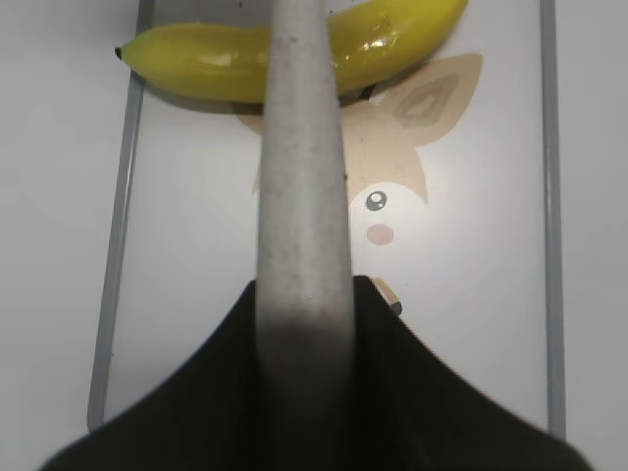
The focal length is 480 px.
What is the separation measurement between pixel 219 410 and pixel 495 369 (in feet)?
0.631

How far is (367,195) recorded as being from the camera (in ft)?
0.799

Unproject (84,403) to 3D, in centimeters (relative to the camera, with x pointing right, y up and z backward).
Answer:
(-11.4, -9.2, -24.0)

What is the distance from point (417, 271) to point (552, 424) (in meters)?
0.092

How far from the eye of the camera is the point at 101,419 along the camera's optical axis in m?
0.233

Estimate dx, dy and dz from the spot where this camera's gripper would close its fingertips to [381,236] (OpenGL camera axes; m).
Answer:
(0.034, 0.016, -0.119)

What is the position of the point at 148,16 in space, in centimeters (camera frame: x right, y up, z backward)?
(-9.2, 11.1, -26.7)

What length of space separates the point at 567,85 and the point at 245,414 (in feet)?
0.795

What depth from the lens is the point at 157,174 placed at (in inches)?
9.88

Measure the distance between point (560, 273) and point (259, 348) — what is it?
0.633ft

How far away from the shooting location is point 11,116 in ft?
0.867

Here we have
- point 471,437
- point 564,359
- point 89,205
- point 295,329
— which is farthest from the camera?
point 89,205

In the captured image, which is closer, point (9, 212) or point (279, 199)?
point (279, 199)

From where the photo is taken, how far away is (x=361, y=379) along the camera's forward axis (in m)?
0.096

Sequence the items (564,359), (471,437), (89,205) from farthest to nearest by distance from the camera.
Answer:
(89,205) > (564,359) > (471,437)

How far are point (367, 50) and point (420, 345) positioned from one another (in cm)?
17.2

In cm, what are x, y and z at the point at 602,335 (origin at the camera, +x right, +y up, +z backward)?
(13.6, -5.6, -23.1)

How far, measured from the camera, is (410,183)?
24.3cm

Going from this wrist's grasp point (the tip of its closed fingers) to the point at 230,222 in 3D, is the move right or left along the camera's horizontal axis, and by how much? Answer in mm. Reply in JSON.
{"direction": "left", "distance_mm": 42}

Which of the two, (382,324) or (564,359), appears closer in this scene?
(382,324)

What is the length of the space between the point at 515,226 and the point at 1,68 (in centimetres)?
28.8

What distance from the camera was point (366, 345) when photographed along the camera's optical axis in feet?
0.294

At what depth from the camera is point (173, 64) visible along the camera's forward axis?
0.229m

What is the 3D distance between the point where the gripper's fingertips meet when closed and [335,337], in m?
0.033

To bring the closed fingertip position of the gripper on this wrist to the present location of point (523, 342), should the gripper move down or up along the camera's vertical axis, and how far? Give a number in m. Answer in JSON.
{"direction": "down", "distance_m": 0.034}

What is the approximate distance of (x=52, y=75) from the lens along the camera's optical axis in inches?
10.49
